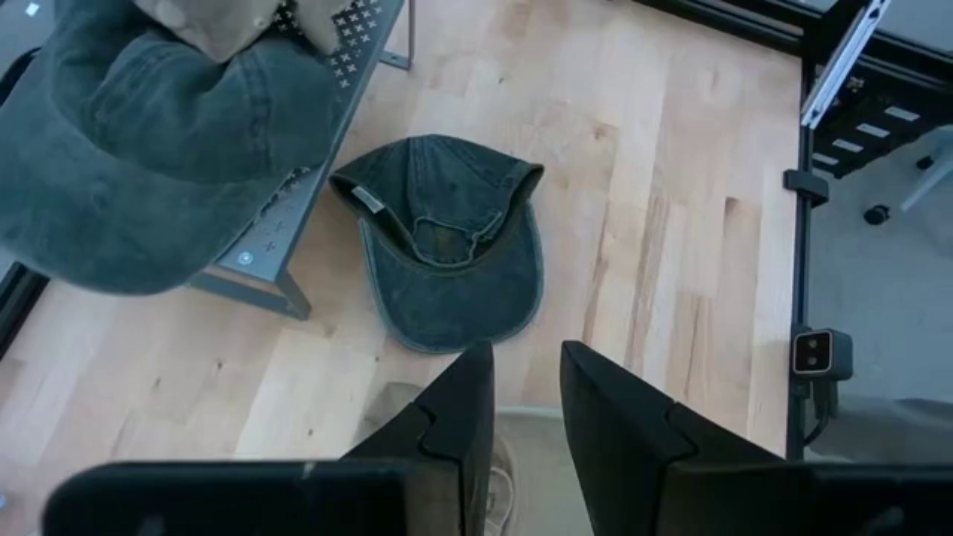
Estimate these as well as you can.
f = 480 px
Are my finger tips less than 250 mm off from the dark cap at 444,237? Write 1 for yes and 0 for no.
0
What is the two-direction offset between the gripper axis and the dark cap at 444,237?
47 mm to the left, 77 mm down
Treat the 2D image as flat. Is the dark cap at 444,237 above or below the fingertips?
above
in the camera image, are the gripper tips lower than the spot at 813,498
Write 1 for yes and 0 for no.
0
